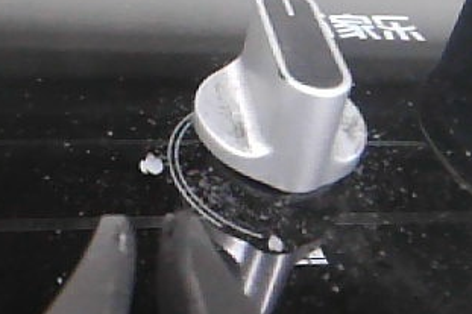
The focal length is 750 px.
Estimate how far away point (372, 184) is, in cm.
19.3
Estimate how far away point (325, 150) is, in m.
0.164
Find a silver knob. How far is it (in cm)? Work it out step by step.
Pixel: (276, 117)
Edges: (247, 175), (332, 39)
Size in the image = √((332 - 247)² + (175 - 39)²) = 160 px
Real size ≈ 3.6 cm
Distance = focal length · real size / size in the image = 750 · 3.6 / 160 = 16.9 cm
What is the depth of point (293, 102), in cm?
15.6
